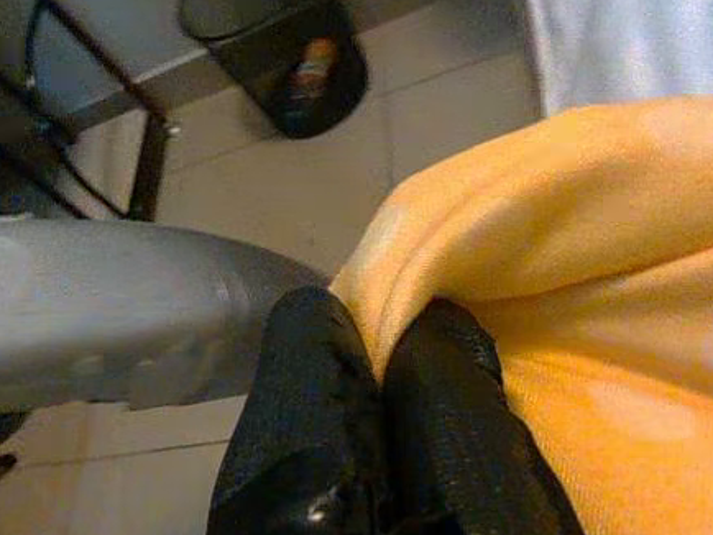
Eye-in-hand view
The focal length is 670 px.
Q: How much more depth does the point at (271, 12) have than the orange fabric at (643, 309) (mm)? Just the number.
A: 955
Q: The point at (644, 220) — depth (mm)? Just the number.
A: 89
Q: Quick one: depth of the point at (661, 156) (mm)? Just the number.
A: 88
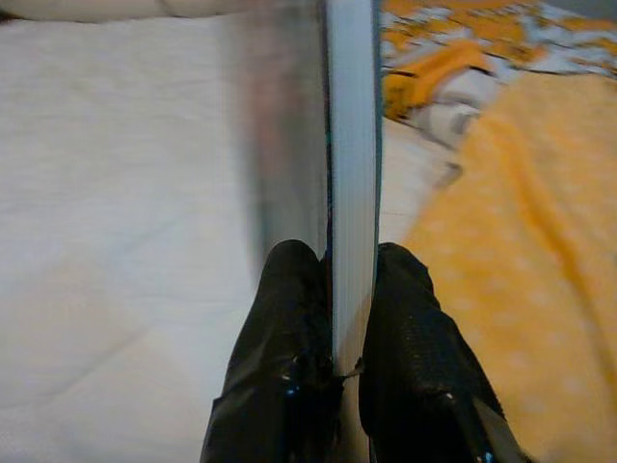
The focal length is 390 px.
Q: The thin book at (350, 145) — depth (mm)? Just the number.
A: 67
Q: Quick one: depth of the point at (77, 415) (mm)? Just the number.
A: 255
